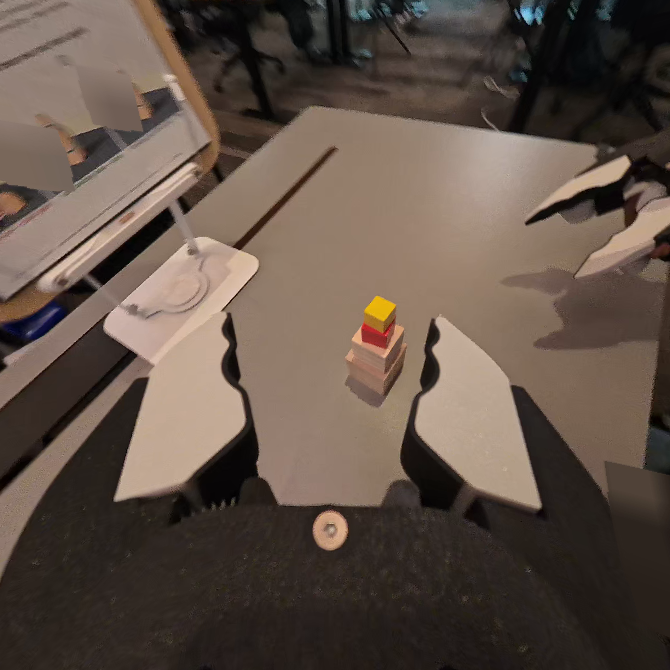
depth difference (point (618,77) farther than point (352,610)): 180 centimetres
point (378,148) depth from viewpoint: 60 centimetres
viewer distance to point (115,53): 27 centimetres
